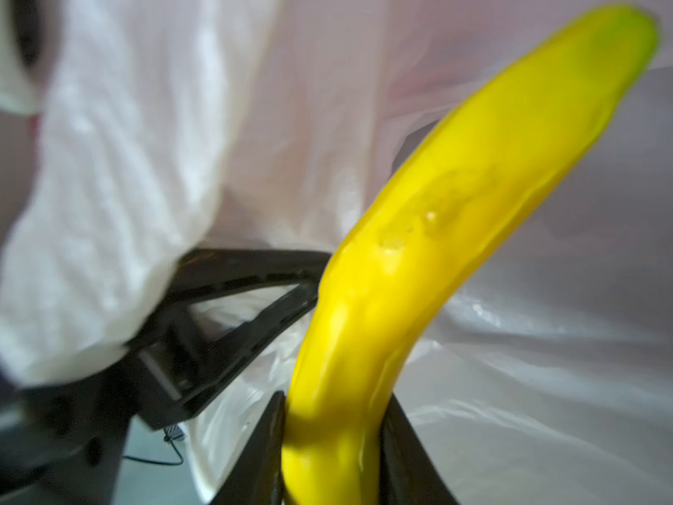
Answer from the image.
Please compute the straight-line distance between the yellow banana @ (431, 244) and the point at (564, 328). roughly 19.8 cm
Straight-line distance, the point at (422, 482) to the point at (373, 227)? The distance is about 5.2 cm.
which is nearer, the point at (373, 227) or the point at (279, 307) The point at (373, 227) is the nearer one.
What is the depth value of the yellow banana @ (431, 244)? 5.9 cm from the camera.
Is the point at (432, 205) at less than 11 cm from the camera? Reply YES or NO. YES
